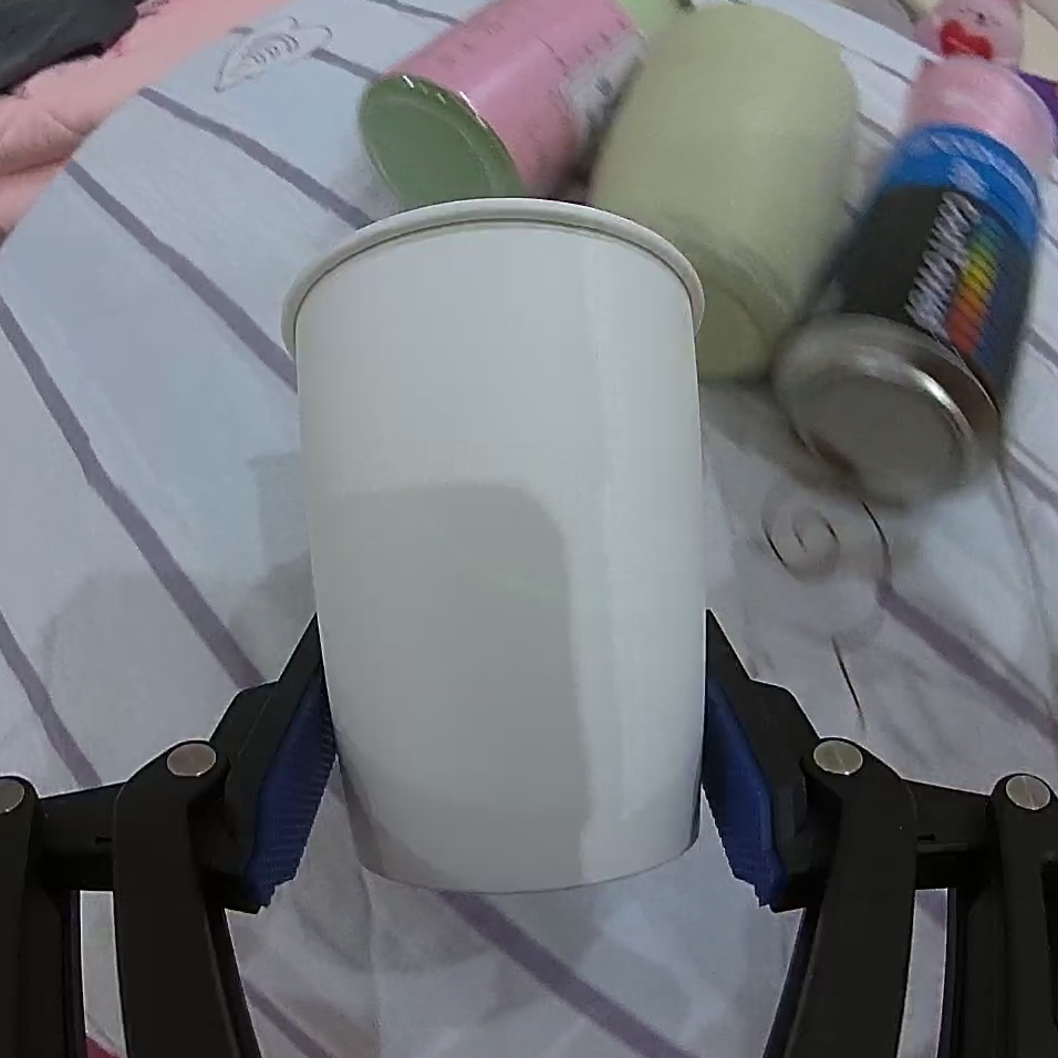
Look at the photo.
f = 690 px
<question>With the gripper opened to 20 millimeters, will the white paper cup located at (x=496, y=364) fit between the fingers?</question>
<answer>No</answer>
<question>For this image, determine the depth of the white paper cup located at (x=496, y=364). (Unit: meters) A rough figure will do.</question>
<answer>0.08</answer>
